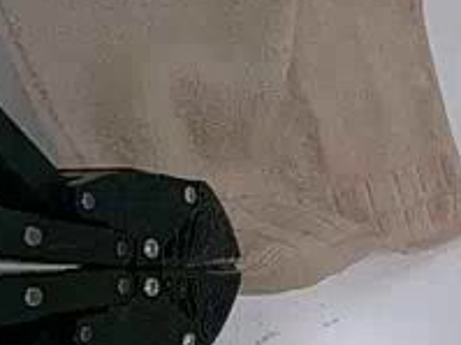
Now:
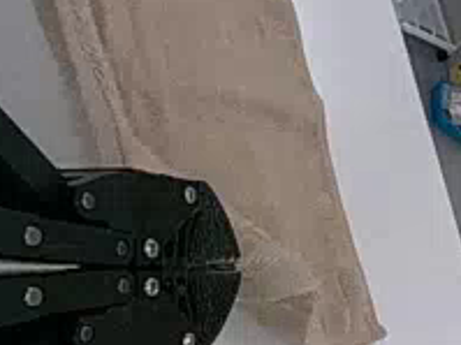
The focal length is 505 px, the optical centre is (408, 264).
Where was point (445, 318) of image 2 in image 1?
out of view
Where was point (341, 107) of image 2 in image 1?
out of view
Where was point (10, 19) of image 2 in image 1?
out of view
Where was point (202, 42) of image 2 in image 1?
out of view
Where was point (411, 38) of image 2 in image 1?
out of view
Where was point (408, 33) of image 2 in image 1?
out of view
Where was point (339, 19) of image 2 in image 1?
out of view
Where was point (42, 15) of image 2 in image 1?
out of view
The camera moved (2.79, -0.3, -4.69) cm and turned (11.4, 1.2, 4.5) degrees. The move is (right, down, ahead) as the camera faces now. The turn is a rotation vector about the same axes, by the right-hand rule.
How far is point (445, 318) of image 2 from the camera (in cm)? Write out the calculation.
Same point in image 1: out of view, so can't triangulate
Estimated depth ≈ 51.8 cm
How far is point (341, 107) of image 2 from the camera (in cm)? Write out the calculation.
Same point in image 1: out of view, so can't triangulate
Estimated depth ≈ 48.8 cm
